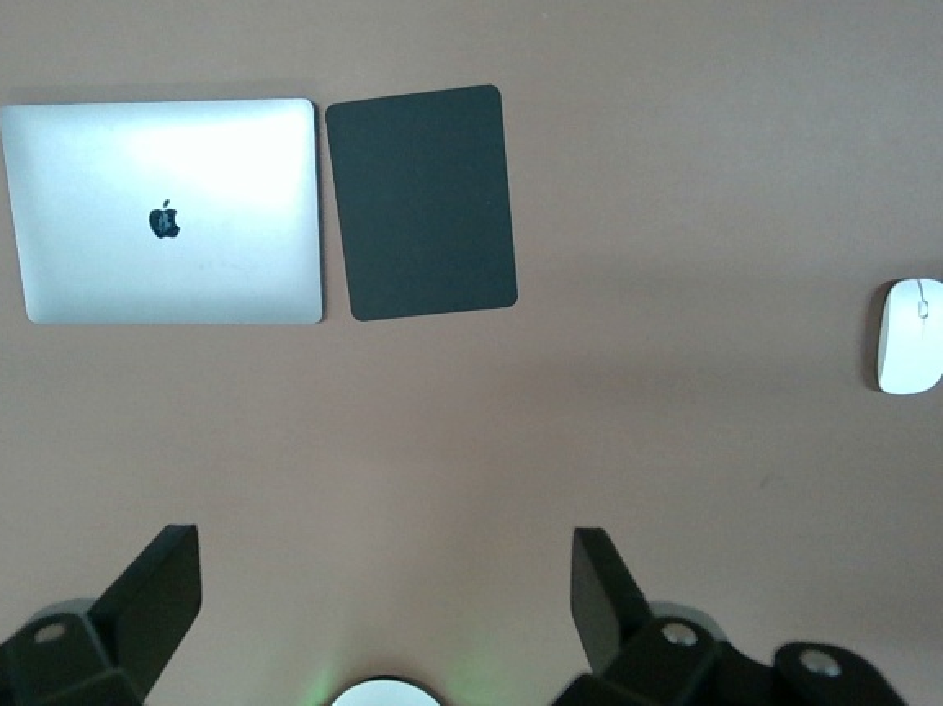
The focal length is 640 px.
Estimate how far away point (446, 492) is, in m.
0.660
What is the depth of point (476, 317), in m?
0.621
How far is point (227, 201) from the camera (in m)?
0.599
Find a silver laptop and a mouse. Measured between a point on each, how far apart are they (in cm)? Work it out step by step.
Silver laptop: at (170, 211), depth ≈ 60.4 cm
Mouse: at (912, 321), depth ≈ 58.5 cm
Offset in the image plane ≈ 70.6 cm
Depth offset = 60.4 - 58.5 = 1.9 cm
Total distance = √(offset in the image plane² + depth offset²) = √(70.6² + 1.9²) = 70.6 cm
